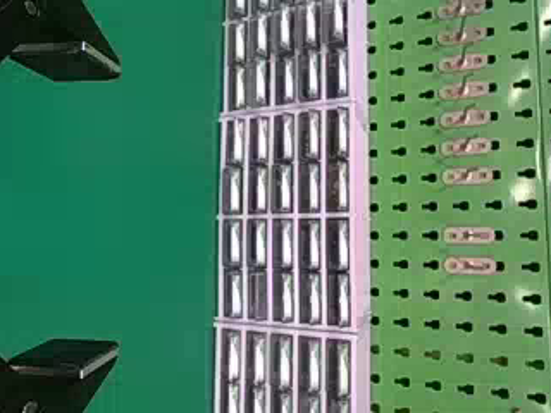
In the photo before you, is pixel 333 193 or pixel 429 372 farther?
pixel 429 372

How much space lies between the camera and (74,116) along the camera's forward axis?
39.4 cm

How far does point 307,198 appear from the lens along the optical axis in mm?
549

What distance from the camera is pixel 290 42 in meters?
0.566

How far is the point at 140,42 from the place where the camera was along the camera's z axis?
1.563 ft

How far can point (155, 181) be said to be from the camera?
1.600 ft

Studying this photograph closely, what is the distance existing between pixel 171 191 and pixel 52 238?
6.86 inches

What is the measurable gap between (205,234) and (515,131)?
0.525 meters

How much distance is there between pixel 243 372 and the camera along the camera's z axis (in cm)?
55.1

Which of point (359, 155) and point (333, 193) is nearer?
point (333, 193)

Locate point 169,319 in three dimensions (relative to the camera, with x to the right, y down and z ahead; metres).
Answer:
(-0.138, 0.148, 0.494)

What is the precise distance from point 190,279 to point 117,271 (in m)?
0.128

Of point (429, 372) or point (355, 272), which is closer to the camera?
point (355, 272)

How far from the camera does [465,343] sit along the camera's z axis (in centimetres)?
58.1

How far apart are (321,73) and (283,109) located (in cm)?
7.8

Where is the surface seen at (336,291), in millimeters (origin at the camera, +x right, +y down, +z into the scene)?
(87, 120, 520)

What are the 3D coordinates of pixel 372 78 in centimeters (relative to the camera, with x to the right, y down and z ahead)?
(18.3, -24.1, 69.1)

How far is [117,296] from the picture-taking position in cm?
42.4

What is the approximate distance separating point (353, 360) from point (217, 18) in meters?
0.577

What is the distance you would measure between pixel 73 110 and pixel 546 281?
680 mm

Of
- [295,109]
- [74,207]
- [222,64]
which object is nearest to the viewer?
[74,207]

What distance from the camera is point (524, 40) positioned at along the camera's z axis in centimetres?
59.1

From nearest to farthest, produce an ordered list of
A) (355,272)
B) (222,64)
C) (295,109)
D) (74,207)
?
(74,207) < (355,272) < (295,109) < (222,64)
